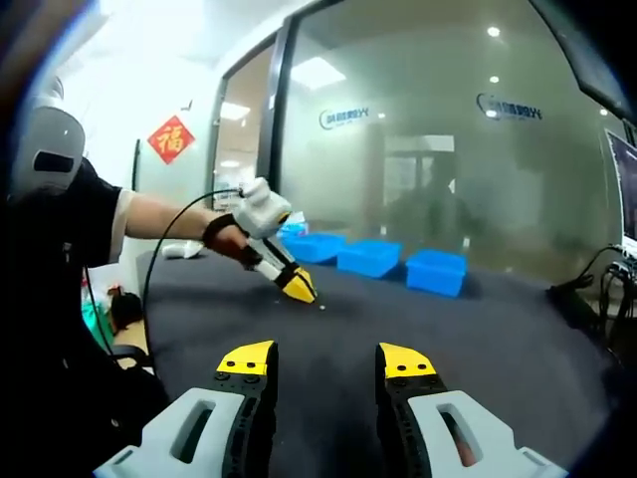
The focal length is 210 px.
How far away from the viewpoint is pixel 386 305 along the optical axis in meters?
0.320

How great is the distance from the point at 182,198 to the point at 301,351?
1.782 metres

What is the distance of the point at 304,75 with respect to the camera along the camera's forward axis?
834mm

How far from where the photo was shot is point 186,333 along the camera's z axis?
20.1 centimetres

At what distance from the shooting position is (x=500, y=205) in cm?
46.2

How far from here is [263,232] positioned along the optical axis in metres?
0.301

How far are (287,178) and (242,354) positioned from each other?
3.269ft

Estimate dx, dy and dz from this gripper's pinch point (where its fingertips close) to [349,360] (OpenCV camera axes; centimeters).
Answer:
(1.1, 6.2, 6.3)

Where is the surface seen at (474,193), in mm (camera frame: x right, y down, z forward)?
(440, -155, 510)

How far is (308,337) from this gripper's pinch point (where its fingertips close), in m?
0.121

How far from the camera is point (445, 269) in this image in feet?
1.131

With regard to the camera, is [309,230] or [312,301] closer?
[312,301]

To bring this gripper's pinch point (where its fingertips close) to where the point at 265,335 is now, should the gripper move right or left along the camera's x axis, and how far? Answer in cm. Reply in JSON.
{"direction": "left", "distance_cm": 8.6}

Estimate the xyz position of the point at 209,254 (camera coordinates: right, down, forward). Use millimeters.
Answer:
(-369, 29, 584)

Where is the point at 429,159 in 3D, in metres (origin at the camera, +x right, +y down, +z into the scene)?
(0.325, -0.273, 0.581)

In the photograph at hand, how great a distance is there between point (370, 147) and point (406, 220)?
295 millimetres

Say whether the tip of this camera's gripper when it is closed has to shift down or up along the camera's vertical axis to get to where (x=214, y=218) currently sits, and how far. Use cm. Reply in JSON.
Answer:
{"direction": "up", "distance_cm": 9.7}

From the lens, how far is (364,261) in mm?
453

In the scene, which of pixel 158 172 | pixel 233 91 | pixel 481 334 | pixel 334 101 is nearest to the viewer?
pixel 481 334

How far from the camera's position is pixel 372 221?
747mm

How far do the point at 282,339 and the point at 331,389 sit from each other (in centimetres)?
9.3

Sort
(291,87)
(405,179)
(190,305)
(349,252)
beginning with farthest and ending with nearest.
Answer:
(291,87) → (405,179) → (349,252) → (190,305)

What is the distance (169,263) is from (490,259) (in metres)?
0.931

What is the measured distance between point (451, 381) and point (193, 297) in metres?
0.382

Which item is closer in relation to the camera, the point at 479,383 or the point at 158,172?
the point at 479,383

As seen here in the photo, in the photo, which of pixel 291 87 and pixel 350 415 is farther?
pixel 291 87

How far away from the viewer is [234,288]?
35.6 cm
